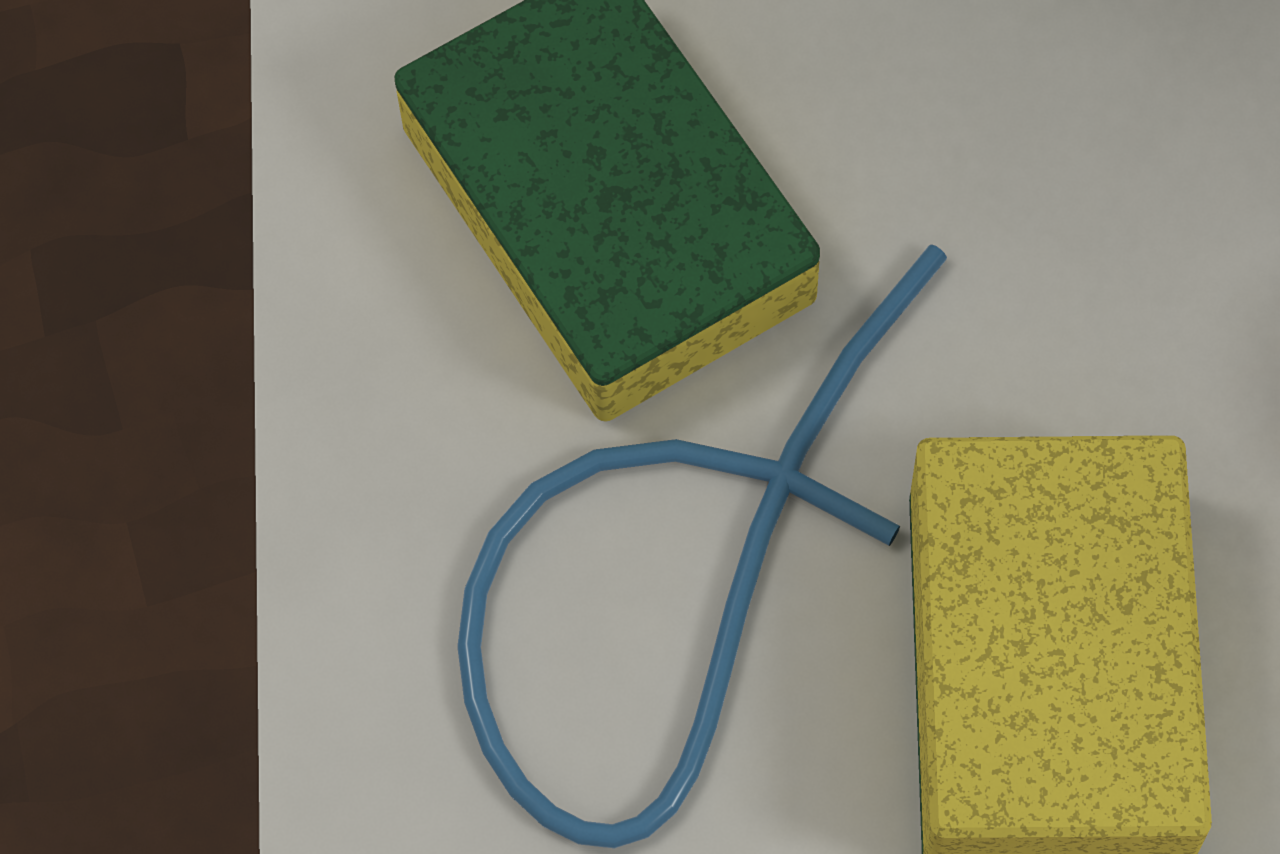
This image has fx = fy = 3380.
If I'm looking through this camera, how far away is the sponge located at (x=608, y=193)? 91.5cm, roughly.
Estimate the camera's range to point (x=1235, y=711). Maybe 88.9cm.
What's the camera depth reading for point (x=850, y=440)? Somewhere near 92.0cm.
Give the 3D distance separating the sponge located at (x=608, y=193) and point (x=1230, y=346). Looks like 17.6cm.
